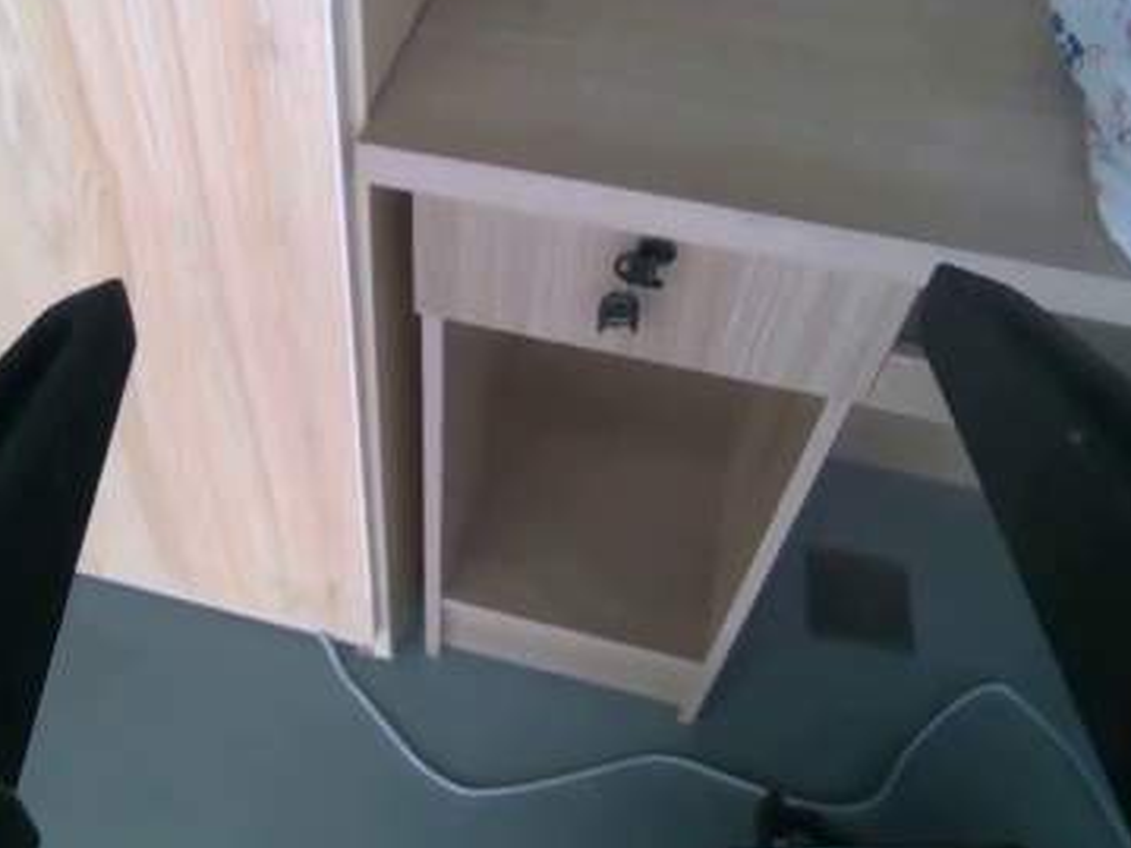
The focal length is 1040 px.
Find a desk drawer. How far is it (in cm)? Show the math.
Location: (757, 319)
Edges: (417, 253), (890, 345)
Size in the image = √((890 - 417)² + (345 - 253)²) = 482 px
True size ≈ 27.5 cm
Depth = focal length · true size / size in the image = 1040 · 27.5 / 482 = 59.3 cm
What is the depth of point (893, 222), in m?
0.520
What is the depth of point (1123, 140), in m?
0.507
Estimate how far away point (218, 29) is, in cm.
51.7
